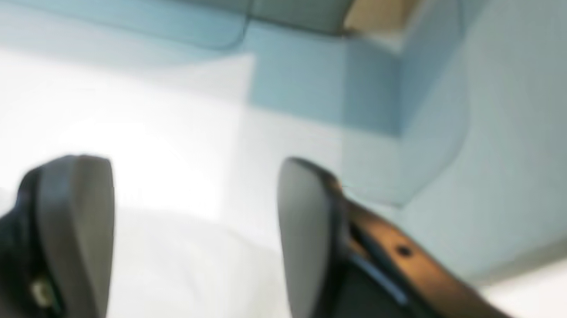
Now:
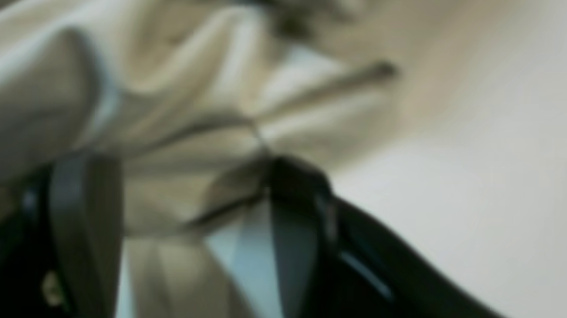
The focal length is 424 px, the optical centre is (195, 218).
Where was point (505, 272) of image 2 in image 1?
out of view
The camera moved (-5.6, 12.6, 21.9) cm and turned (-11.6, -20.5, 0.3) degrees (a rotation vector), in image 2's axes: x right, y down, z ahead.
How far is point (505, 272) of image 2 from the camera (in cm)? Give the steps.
In image 1: out of view, so can't triangulate
Depth ~ 10.8 cm
